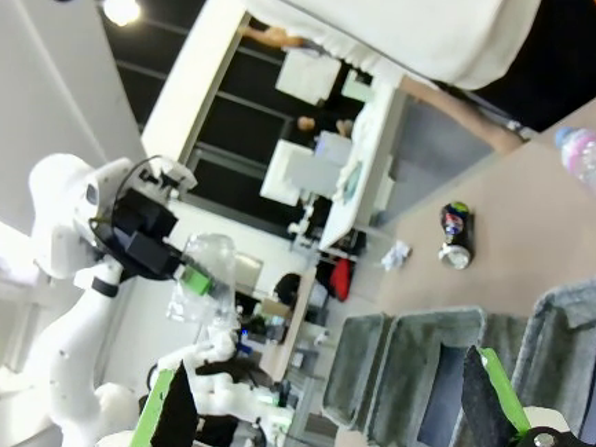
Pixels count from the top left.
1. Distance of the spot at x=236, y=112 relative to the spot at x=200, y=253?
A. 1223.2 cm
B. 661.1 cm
B. 661.1 cm
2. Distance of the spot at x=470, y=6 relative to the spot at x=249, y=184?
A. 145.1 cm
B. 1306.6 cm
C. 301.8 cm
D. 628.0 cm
D. 628.0 cm
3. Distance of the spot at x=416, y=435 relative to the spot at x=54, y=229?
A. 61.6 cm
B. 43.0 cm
A. 61.6 cm
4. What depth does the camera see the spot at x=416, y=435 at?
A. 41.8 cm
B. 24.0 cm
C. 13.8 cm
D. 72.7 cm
D. 72.7 cm
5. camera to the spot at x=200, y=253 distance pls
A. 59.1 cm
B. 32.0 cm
A. 59.1 cm
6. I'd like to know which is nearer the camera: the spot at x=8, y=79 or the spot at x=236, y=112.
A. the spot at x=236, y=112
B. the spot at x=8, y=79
B. the spot at x=8, y=79
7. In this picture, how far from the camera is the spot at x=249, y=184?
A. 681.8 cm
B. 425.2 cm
A. 681.8 cm
